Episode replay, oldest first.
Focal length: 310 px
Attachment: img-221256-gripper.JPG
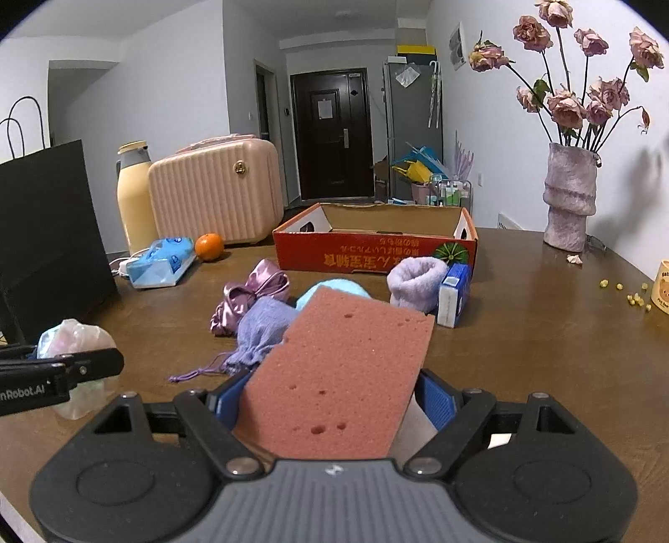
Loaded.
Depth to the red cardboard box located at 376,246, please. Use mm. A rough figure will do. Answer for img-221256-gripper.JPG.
462 mm
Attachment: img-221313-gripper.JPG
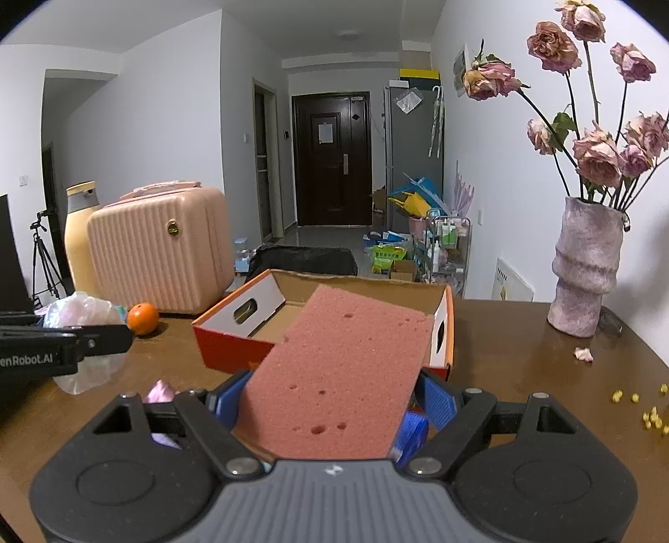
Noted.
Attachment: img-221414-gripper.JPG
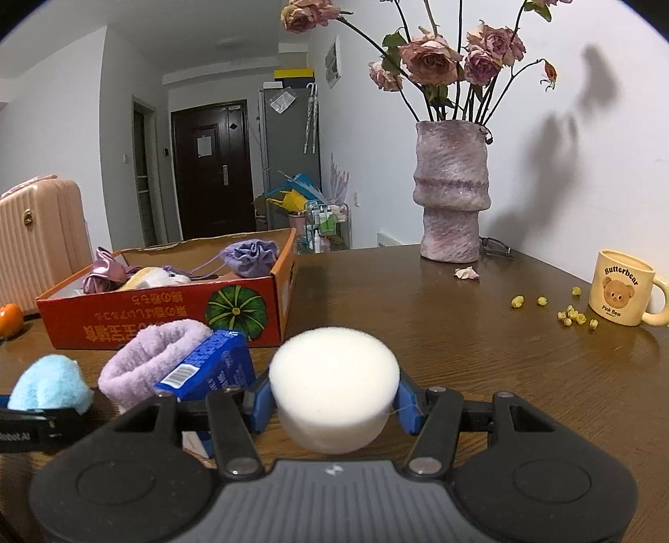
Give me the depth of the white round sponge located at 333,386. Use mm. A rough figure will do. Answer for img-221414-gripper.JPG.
111 mm
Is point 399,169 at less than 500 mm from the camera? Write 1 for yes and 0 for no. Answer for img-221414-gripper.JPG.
0
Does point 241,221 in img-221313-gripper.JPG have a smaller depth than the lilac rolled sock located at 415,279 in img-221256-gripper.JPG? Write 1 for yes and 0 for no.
0
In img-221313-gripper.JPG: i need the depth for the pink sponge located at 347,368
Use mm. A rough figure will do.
127 mm
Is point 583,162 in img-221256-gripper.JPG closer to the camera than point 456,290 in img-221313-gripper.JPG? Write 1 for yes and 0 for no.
1
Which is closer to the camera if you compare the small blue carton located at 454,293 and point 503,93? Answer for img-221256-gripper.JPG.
the small blue carton located at 454,293
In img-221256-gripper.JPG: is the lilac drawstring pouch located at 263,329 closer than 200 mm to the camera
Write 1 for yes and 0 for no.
0
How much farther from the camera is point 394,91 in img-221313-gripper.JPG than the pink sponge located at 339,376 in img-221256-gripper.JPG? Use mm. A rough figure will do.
2259 mm
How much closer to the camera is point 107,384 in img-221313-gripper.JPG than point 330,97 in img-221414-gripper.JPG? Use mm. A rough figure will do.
1655 mm
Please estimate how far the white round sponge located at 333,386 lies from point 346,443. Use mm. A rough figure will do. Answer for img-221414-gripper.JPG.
23 mm
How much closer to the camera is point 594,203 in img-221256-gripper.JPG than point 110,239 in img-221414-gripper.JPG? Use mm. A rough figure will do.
1677 mm
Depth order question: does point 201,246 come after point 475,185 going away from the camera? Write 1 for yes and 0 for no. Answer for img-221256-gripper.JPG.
0
